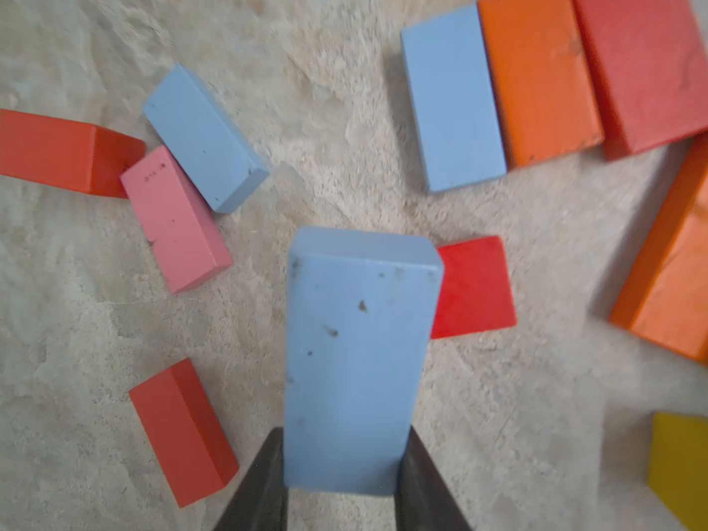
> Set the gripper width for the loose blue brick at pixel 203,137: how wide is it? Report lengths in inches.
1.2 inches.
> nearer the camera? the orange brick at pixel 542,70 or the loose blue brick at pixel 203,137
The orange brick.
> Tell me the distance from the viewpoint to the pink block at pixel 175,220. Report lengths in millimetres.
153 millimetres.
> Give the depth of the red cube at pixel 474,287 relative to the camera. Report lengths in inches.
4.5 inches.
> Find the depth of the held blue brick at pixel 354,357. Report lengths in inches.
2.9 inches.
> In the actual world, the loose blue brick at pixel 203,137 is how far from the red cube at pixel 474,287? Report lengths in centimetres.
12.5 centimetres.
